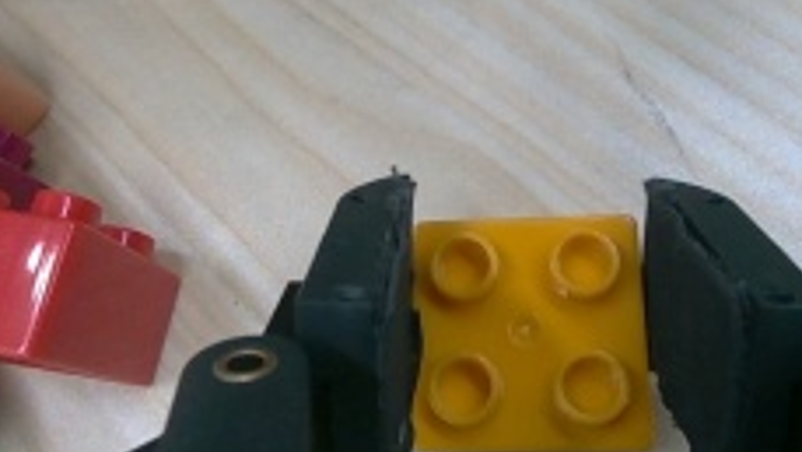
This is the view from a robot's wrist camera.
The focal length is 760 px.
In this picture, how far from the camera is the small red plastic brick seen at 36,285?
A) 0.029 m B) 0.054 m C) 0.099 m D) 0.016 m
C
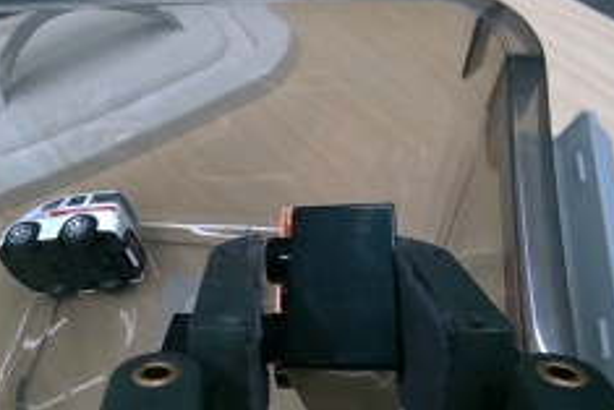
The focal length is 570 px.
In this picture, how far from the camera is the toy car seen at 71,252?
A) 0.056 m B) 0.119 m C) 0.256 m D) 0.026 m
C
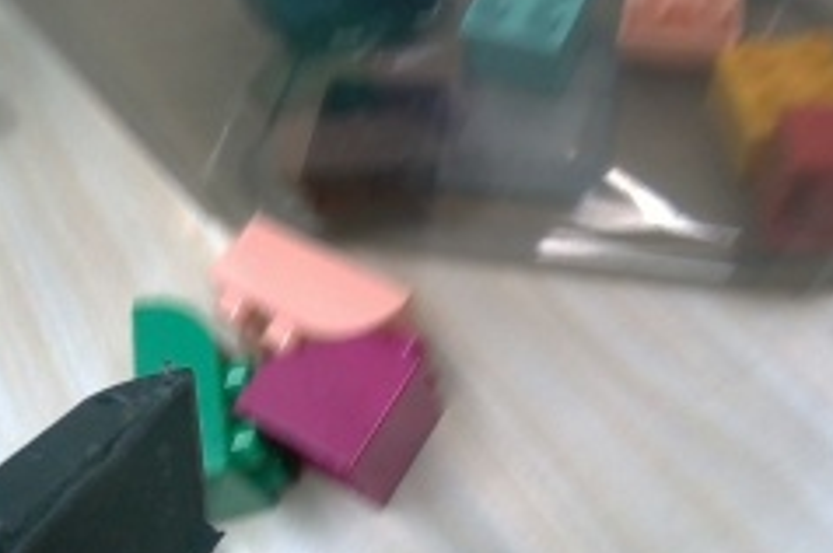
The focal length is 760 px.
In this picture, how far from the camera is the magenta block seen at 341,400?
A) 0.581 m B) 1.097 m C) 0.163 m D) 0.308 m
C
